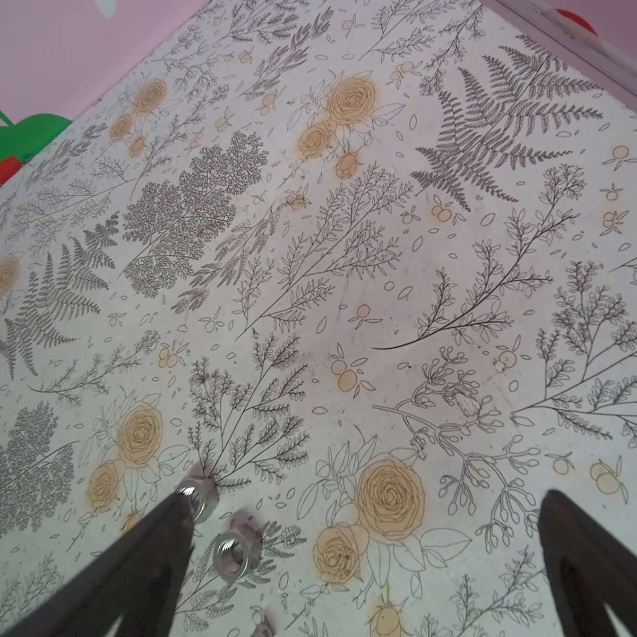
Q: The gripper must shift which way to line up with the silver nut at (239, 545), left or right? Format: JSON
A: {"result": "left"}
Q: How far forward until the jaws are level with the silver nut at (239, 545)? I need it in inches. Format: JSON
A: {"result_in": 2.7}
